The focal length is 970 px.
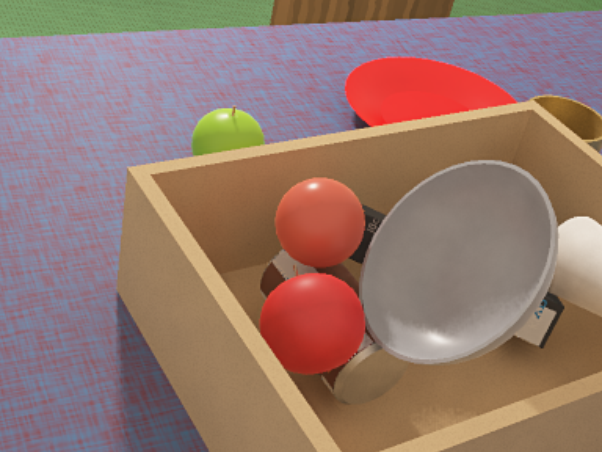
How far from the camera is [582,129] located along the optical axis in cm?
97.3

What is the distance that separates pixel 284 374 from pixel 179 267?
0.406ft

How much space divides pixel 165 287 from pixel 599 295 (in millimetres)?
328

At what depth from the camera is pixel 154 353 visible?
0.727 meters

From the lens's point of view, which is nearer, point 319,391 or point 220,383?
point 220,383

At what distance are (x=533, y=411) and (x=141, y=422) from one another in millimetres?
268

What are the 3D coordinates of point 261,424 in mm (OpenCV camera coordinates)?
(-24, 120, 587)

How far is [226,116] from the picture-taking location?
0.889 meters

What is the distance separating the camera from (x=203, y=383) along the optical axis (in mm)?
655

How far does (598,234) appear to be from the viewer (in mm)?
767

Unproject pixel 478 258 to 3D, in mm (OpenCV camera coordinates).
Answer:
(128, 23, 700)

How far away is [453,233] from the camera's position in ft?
2.368

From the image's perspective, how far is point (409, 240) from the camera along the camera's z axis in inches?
28.73

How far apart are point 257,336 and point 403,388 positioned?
194mm

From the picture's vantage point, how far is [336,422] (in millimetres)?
705
